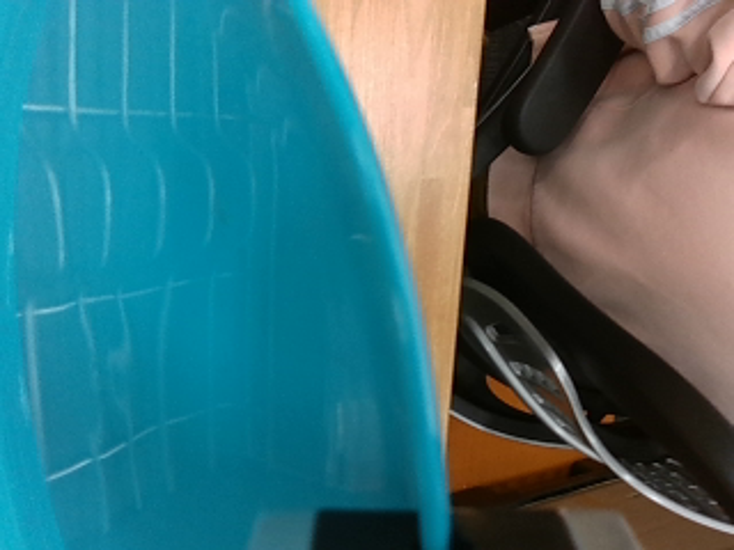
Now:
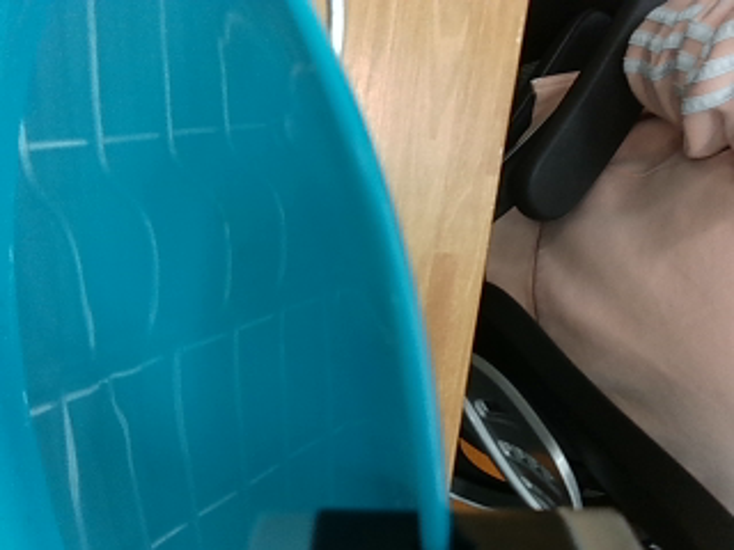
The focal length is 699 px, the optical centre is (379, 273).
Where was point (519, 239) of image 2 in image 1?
[517, 177]
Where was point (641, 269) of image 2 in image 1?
[622, 191]
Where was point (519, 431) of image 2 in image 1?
[526, 349]
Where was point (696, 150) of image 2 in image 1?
[662, 76]
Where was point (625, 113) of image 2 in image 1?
[606, 49]
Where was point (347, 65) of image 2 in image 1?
[329, 19]
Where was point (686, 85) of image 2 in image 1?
[646, 17]
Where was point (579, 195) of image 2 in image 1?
[566, 130]
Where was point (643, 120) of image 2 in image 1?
[626, 56]
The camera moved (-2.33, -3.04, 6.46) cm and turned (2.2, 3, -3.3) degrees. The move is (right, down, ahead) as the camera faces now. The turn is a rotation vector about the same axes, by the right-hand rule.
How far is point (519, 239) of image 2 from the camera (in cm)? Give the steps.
Match in image 1: (517, 177)
Lens distortion: small
With the camera's turn undone = (517, 177) rotated by (-2.2, -3, 3.3) degrees = (483, 212)
Parallax in x = 483 - 519 = -36 px
Pixels from centre = 483 - 379 = 104 px
Depth = (focal length * move right - pixels from centre * move ahead) / parallax = (699 * (-2.33) - 104 * 6.46) / (-36) = (-1628.67 - 671.84) / (-36) = -2300.51 / (-36) = 63.9 cm
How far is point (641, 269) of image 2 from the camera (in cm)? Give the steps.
Match in image 1: (622, 191)
Lens distortion: small
With the camera's turn undone = (622, 191) rotated by (-2.2, -3, 3.3) degrees = (584, 232)
Parallax in x = 584 - 641 = -57 px
Pixels from centre = 584 - 379 = 205 px
Depth = (focal length * move right - pixels from centre * move ahead) / parallax = (699 * (-2.33) - 205 * 6.46) / (-57) = (-1628.67 - 1324.3) / (-57) = -2952.97 / (-57) = 51.8 cm
